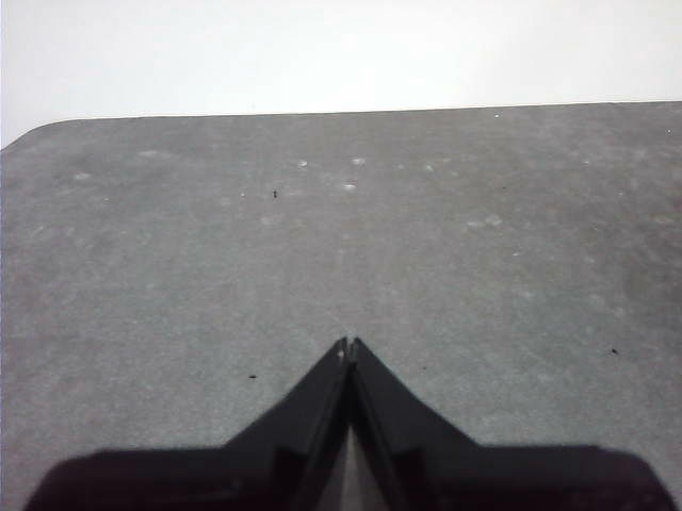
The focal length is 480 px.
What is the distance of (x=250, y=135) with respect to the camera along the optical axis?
651mm

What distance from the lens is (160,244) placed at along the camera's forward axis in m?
0.41

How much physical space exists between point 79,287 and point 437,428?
34.8 centimetres

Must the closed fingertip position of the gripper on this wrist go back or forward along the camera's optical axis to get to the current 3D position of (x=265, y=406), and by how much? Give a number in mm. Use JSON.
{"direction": "forward", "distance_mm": 133}

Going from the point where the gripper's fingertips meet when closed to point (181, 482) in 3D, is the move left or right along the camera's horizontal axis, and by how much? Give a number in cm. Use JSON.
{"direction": "left", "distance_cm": 1.8}

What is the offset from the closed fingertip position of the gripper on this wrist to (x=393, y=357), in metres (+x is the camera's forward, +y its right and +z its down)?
(0.163, 0.027, 0.035)

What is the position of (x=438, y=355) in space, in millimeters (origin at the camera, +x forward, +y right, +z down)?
(298, 55, 61)

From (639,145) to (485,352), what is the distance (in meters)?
0.46

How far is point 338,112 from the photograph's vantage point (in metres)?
0.74

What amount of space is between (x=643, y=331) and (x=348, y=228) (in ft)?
0.78

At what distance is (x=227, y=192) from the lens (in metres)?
0.50

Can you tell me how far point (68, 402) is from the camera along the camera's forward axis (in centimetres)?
26.8

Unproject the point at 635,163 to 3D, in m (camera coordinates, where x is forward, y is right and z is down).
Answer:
(0.556, 0.327, -0.106)

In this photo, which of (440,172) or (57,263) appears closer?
(57,263)

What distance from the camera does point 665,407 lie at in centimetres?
26.3

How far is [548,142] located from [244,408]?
0.52m

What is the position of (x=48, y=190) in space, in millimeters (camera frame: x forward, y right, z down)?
(508, -314, -69)

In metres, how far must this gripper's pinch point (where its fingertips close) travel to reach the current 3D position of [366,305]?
0.21

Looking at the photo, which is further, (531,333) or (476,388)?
(531,333)

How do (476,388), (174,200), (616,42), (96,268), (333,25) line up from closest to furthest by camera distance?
1. (476,388)
2. (96,268)
3. (174,200)
4. (333,25)
5. (616,42)

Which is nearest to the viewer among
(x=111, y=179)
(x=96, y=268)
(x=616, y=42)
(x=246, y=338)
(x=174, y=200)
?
(x=246, y=338)

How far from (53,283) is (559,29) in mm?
711

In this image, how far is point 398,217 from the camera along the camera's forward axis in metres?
0.45

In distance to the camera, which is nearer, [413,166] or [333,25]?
[413,166]

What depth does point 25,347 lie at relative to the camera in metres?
0.30

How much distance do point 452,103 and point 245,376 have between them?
59.5cm

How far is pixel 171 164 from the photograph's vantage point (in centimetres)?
56.8
